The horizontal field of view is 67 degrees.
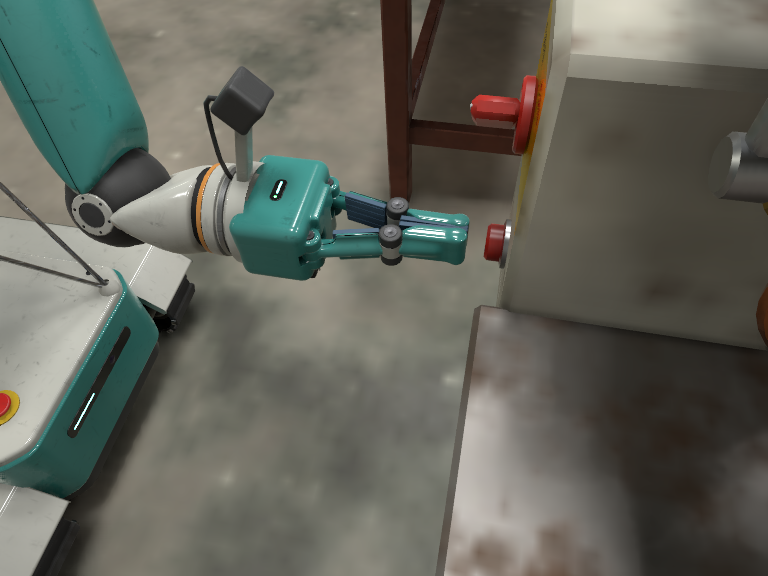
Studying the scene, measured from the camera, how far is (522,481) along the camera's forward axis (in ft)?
0.963

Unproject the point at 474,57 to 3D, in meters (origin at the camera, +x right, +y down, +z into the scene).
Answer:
(0.226, -0.577, 1.442)

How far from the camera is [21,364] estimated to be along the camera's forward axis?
72.9 cm

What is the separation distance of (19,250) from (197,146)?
0.476 metres

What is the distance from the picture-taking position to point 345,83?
140.2cm

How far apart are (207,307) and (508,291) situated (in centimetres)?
79.6

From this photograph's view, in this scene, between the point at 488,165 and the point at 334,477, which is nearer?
the point at 334,477

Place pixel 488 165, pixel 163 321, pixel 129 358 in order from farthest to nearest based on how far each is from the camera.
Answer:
pixel 488 165, pixel 163 321, pixel 129 358

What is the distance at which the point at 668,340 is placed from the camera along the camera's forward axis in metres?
0.337

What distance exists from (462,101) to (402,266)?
19.79 inches

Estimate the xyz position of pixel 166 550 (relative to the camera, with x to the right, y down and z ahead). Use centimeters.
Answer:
(-30.2, 36.4, 79.9)

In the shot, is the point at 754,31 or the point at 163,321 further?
the point at 163,321

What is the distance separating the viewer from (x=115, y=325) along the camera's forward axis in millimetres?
791

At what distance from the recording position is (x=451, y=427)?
34.83 inches

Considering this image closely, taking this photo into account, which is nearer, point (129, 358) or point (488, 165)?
point (129, 358)

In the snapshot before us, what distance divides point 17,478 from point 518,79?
1261mm

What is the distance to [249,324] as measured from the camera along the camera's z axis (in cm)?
100.9

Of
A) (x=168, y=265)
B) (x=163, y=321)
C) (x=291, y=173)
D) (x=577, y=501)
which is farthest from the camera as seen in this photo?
(x=163, y=321)

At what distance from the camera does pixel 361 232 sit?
367 mm

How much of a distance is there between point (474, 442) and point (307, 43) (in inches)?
56.10

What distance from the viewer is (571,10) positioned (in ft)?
0.773

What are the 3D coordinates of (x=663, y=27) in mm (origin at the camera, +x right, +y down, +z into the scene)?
(109, -102, 225)

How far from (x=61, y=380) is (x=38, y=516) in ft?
0.554
